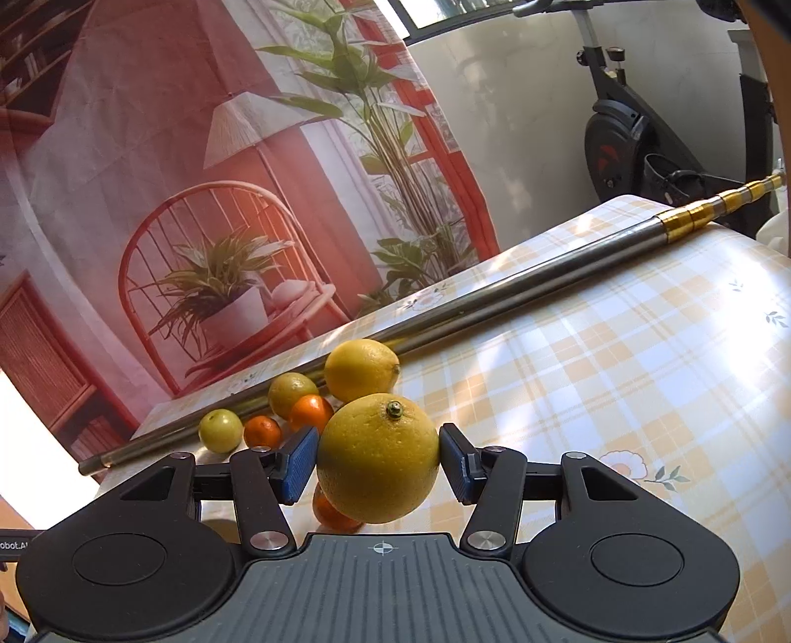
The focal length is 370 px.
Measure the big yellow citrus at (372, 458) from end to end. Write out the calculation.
True span ≈ 4.3 cm
Edges: (317, 458), (439, 458)
Span in pixels = 439 − 317 = 122 px
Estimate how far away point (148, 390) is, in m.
0.66
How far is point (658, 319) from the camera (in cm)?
20.8
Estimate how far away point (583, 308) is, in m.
0.27
